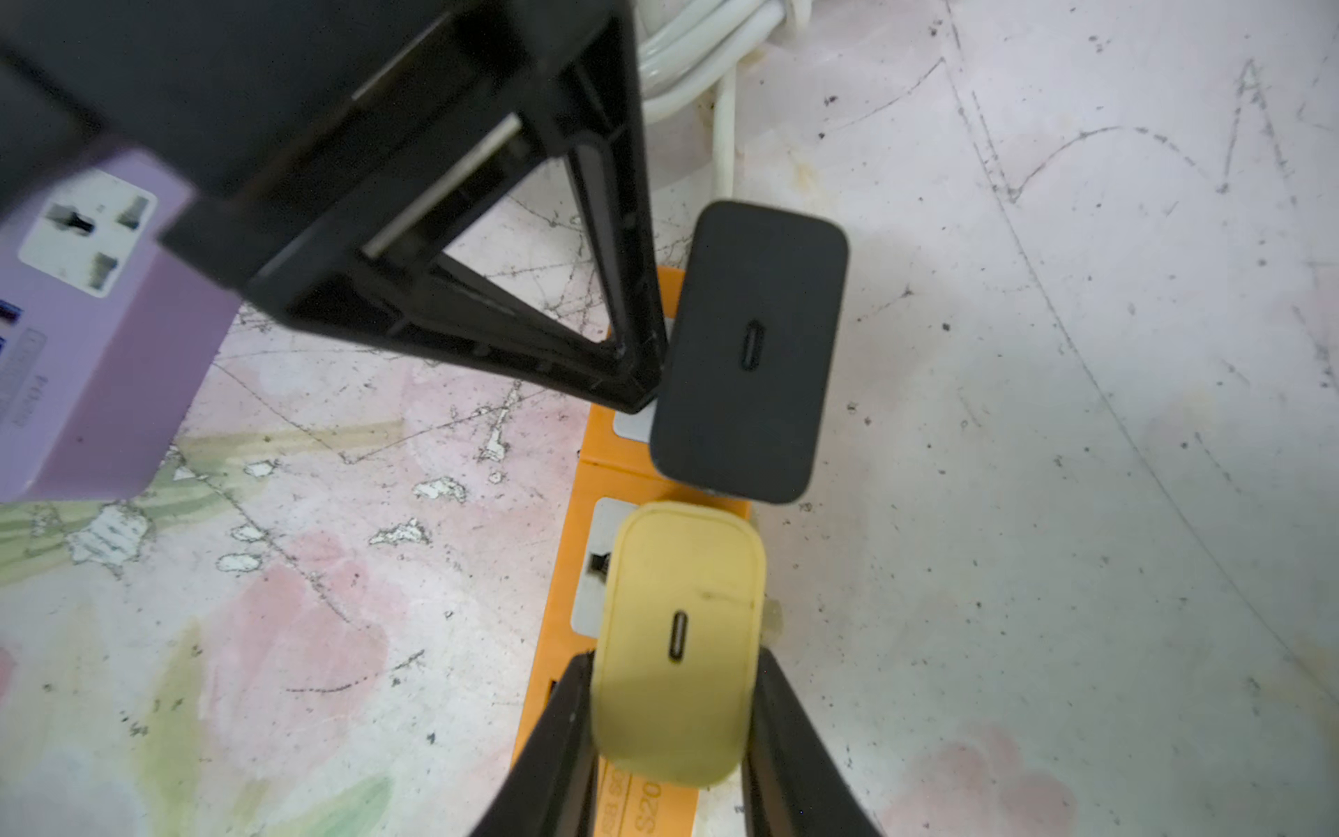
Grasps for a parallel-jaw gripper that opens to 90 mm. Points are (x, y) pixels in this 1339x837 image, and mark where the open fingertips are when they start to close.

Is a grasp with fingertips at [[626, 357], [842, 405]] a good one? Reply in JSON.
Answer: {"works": true}

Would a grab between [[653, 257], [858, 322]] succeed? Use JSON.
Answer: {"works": true}

